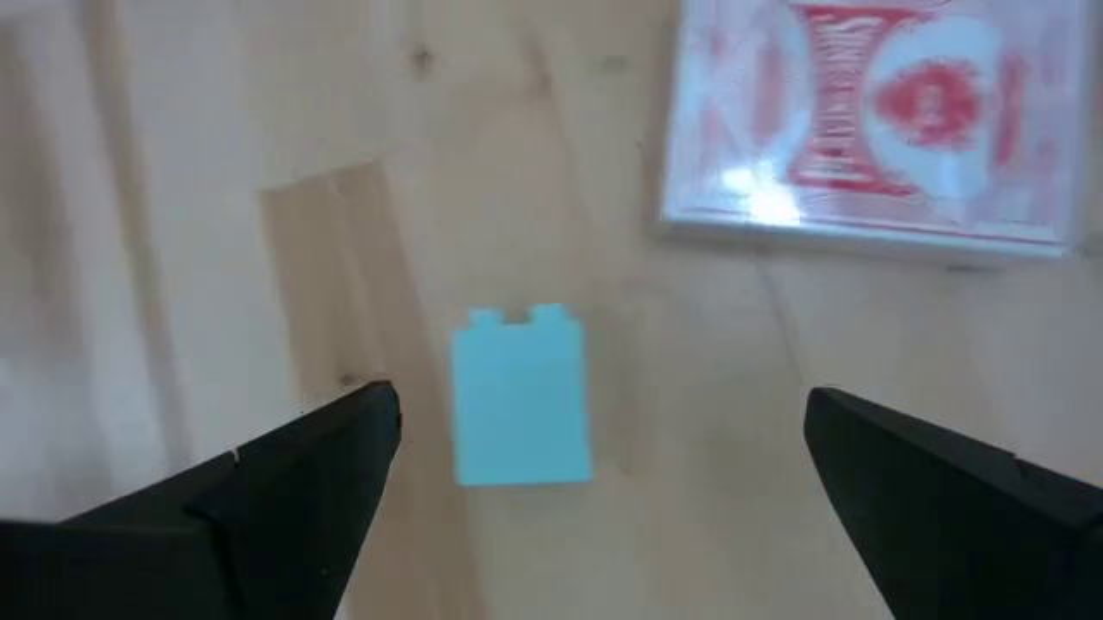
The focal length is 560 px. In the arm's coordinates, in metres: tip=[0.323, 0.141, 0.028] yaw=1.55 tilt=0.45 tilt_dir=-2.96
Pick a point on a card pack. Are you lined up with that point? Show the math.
Card pack: at (879, 128)
Where the gripper would land: (606, 395)
Offset right in the picture ≈ 0.064 m
Offset up in the picture ≈ 0.063 m
Picture right, in the arm's axes = (cos(yaw), sin(yaw)) = (cos(1.55), sin(1.55)) = (0.021, 1.000)
Picture up, in the arm's axes = (-sin(yaw), cos(yaw)) = (-1.000, 0.021)
Move = offset right · picture right + offset up · picture up = 0.064 · (0.021, 1.000) + 0.063 · (-1.000, 0.021) = (-0.062, 0.065) m
Goal = tip + move = (0.323, 0.141) + (-0.062, 0.065) = (0.261, 0.206) m
Distance to move = √((-0.062)² + 0.065²) = 0.090 m
Lined up (within 0.02 m)? 0.090 ≥ 0.02, so no
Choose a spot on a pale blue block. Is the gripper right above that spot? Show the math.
Pale blue block: at (523, 396)
Where the gripper would land: (606, 395)
Offset right in the picture ≈ -0.020 m
Offset up in the picture ≈ 0.001 m
Picture right, in the arm's axes = (cos(yaw), sin(yaw)) = (cos(1.55), sin(1.55)) = (0.021, 1.000)
Picture up, in the arm's axes = (-sin(yaw), cos(yaw)) = (-1.000, 0.021)
Move = offset right · picture right + offset up · picture up = -0.020 · (0.021, 1.000) + 0.001 · (-1.000, 0.021) = (-0.001, -0.020) m
Goal = tip + move = (0.323, 0.141) + (-0.001, -0.020) = (0.322, 0.121) m
Distance to move = √((-0.001)² + (-0.020)²) = 0.02002 m
Lined up (within 0.02 m)? 0.02002 ≥ 0.02, so no
